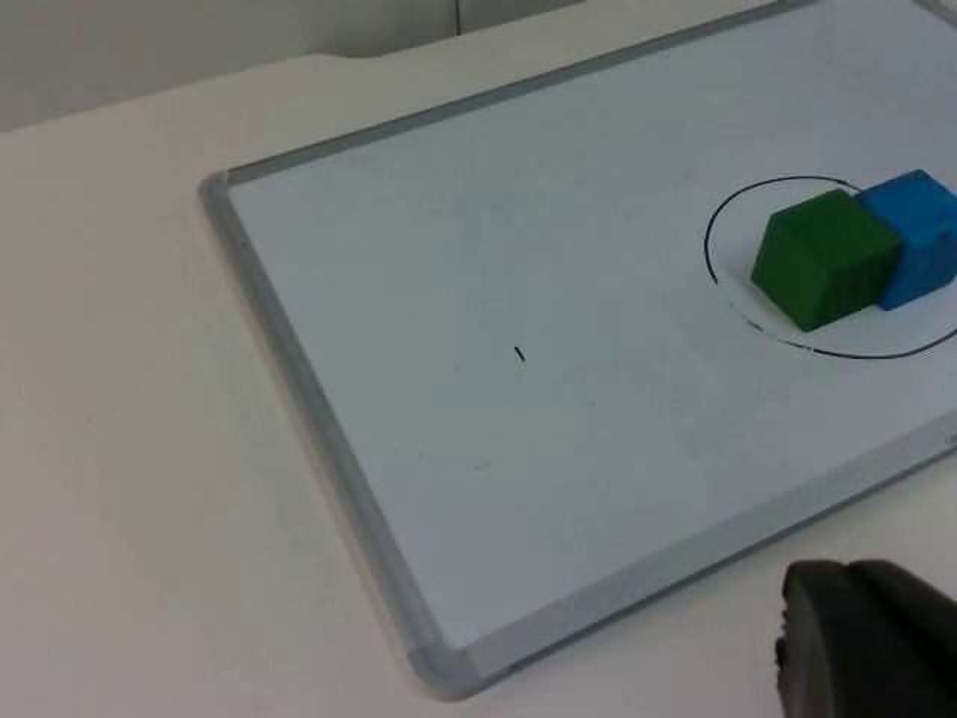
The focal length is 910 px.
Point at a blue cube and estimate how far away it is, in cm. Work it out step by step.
Position in the image: (915, 205)
Edge pixels: (902, 175), (926, 293)
Apparent size = √((926 - 902)² + (293 - 175)²) = 120 px
Physical size ≈ 6.8 cm
Distance = focal length × physical size / apparent size = 910 × 6.8 / 120 = 51.6 cm
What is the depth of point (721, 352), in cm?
50.4
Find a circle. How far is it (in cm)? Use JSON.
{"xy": [872, 335], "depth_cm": 50.8}
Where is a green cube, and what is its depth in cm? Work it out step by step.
Position in the image: (826, 262)
Edge pixels: (779, 212), (871, 304)
Apparent size = √((871 - 779)² + (304 - 212)²) = 130 px
Physical size ≈ 7.4 cm
Distance = focal length × physical size / apparent size = 910 × 7.4 / 130 = 51.8 cm
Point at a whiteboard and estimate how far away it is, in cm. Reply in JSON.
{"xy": [559, 422], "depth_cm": 47.7}
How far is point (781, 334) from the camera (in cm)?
51.1
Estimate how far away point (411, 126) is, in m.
0.65
